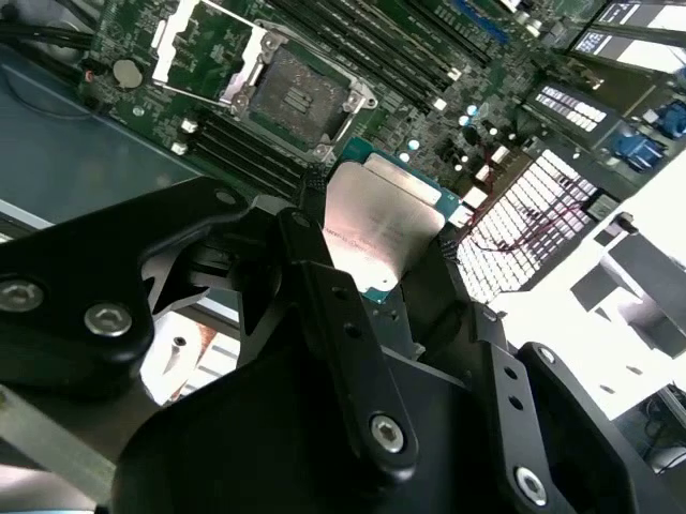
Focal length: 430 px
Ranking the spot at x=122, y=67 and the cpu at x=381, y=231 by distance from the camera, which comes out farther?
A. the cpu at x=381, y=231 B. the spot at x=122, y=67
B
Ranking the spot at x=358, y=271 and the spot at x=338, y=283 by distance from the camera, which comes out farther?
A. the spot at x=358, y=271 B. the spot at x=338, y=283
A
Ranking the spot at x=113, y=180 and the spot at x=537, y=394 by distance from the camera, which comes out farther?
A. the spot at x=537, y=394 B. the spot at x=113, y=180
B
